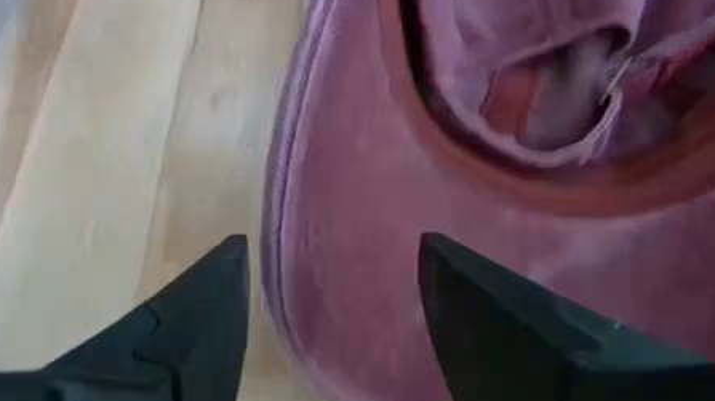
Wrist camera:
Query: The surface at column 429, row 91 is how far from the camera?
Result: It's 17.0 cm away.
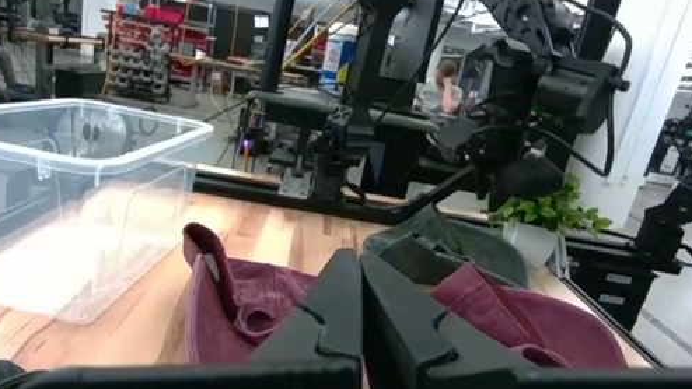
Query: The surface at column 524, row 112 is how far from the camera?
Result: It's 56.9 cm away.
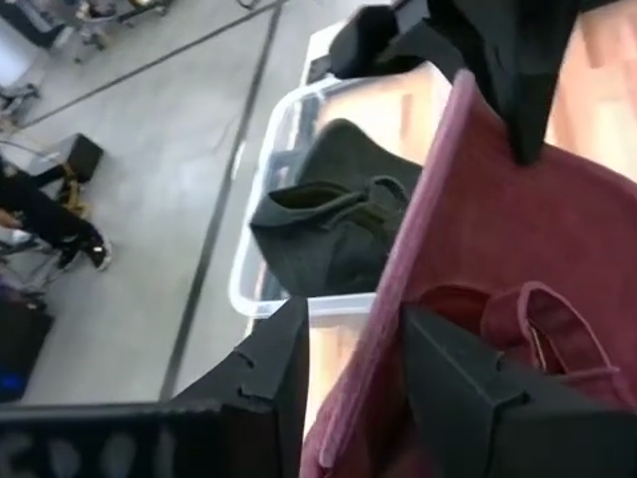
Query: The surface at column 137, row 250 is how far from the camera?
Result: It's 222.1 cm away.
